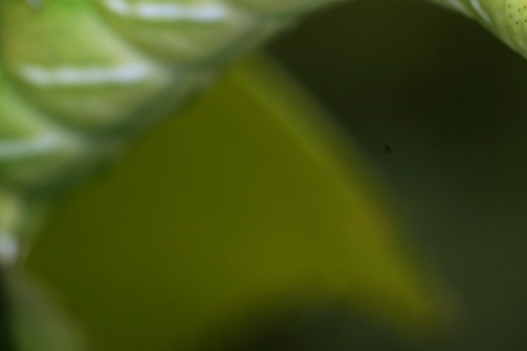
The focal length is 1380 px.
Camera-to-green birch leaf @ (225, 238) range?
Options: 23 millimetres | 88 millimetres | 11 millimetres | 45 millimetres
Answer: 88 millimetres
